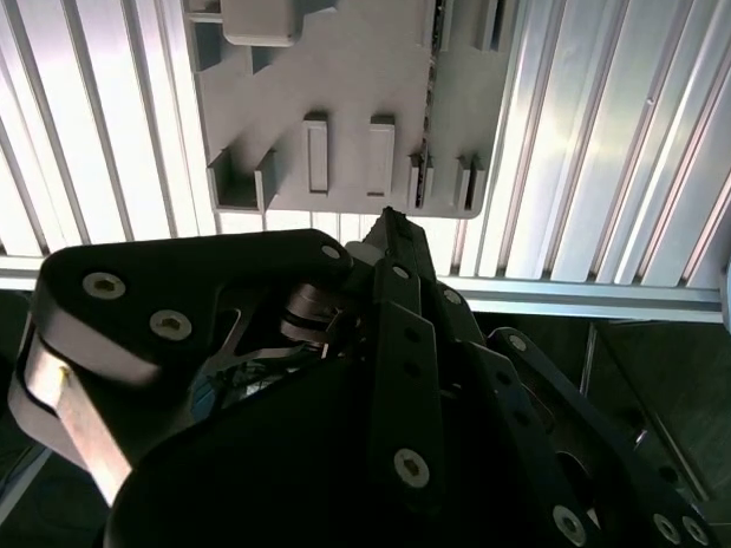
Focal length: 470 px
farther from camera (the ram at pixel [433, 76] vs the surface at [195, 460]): the ram at pixel [433, 76]
